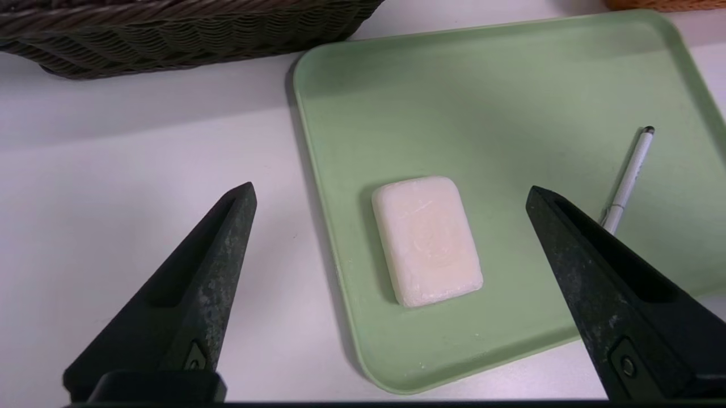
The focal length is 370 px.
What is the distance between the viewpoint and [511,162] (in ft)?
1.000

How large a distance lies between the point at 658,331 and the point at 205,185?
0.264m

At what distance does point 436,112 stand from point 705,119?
269 millimetres

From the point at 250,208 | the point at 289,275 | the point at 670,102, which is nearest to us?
the point at 250,208

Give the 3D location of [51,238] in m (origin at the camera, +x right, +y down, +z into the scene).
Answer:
(-0.209, 0.022, 0.243)

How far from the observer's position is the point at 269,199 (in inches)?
10.63

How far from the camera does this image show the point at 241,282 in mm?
252

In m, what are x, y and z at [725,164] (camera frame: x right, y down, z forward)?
(0.336, -0.039, 0.336)

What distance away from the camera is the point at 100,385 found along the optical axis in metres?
0.058

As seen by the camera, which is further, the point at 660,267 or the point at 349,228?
the point at 660,267

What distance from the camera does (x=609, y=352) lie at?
83 mm

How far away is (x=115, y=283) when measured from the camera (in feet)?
0.790

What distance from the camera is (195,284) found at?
3.11 inches

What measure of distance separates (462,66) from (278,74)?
0.161 metres

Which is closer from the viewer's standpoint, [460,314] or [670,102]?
[460,314]

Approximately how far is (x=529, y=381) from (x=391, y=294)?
0.118 metres

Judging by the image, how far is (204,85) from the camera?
11.30 inches

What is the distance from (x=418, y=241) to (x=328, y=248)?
0.216ft

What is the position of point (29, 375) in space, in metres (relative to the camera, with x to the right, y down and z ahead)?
(-0.203, 0.103, 0.221)

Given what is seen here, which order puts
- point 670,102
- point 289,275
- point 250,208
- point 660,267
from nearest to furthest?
1. point 250,208
2. point 289,275
3. point 660,267
4. point 670,102

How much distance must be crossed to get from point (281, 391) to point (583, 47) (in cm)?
40.0

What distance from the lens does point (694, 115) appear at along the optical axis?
0.347 meters

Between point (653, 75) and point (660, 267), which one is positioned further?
point (653, 75)
